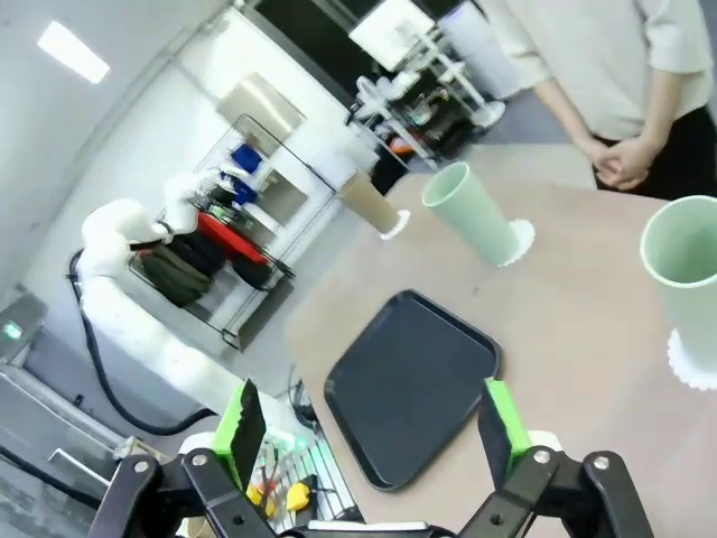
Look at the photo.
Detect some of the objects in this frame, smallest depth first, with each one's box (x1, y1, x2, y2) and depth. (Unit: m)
1. green cup: [640, 196, 717, 373]; 0.265 m
2. white coaster: [668, 330, 717, 391]; 0.310 m
3. green cup: [422, 163, 520, 266]; 0.533 m
4. black tray: [325, 290, 502, 491]; 0.612 m
5. white coaster: [499, 220, 536, 267]; 0.624 m
6. yellow tool: [287, 482, 313, 512]; 0.800 m
7. yellow tool: [246, 484, 277, 519]; 0.875 m
8. brown cup: [338, 173, 399, 234]; 0.926 m
9. white coaster: [380, 210, 410, 241]; 0.998 m

